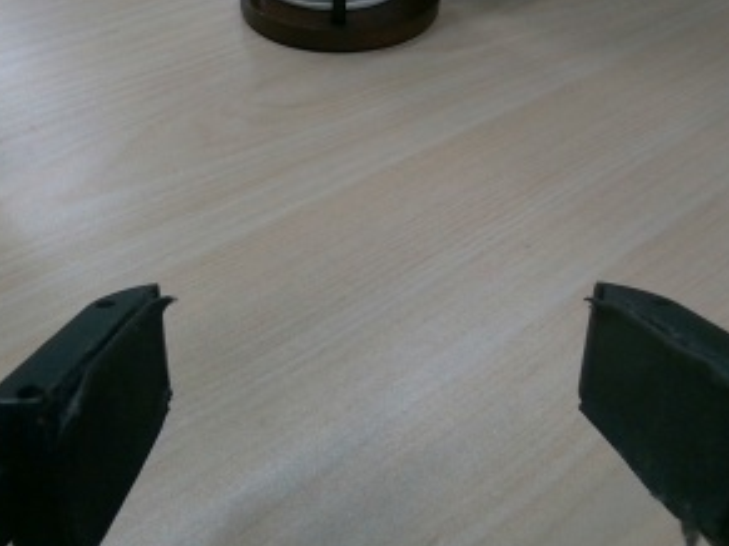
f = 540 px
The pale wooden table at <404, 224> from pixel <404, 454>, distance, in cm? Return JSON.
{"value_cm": 8.1}

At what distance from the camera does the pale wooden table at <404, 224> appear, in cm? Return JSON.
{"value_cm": 18.7}

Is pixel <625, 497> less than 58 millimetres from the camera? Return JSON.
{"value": false}

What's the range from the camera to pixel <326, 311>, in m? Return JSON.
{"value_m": 0.161}

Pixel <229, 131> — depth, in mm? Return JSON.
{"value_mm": 217}

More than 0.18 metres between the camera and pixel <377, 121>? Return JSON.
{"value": true}

